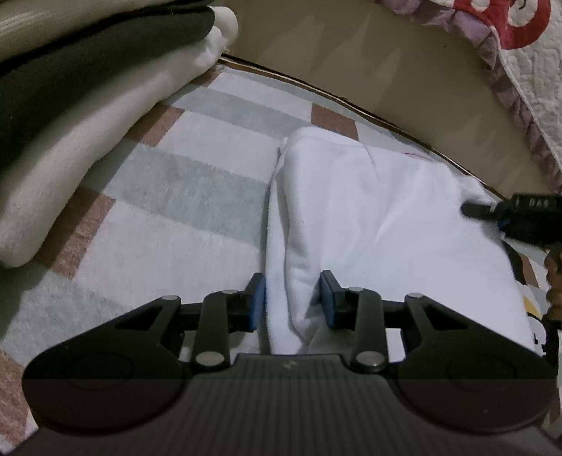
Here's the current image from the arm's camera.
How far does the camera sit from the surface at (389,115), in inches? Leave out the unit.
16.4
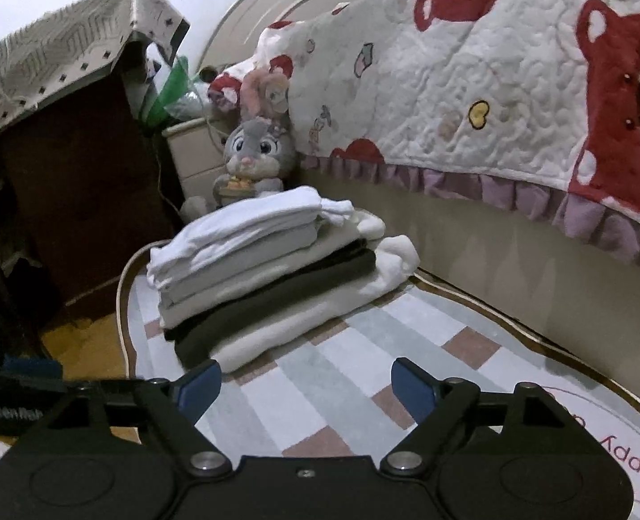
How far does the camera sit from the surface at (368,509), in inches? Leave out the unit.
1.7
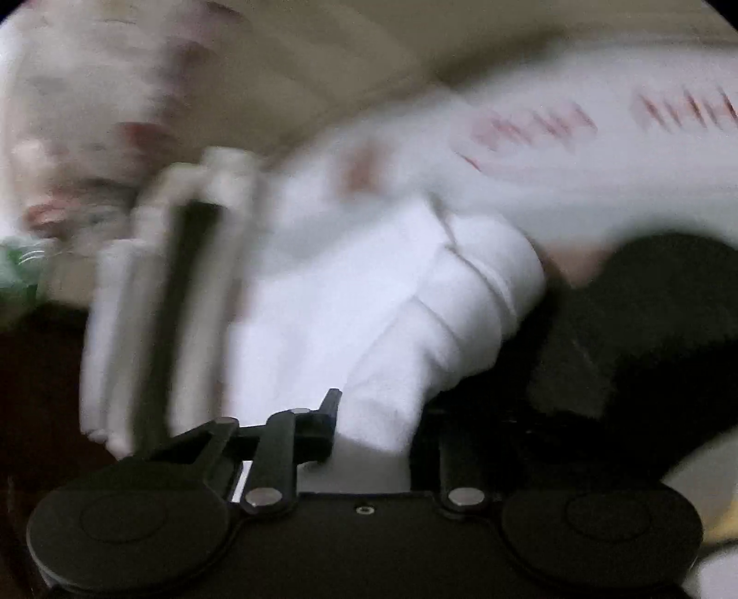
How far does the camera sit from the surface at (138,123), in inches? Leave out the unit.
14.2
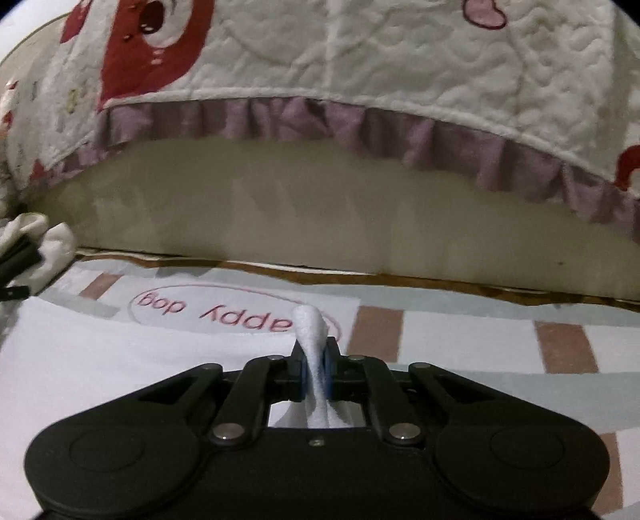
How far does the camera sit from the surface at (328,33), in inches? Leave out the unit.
7.2
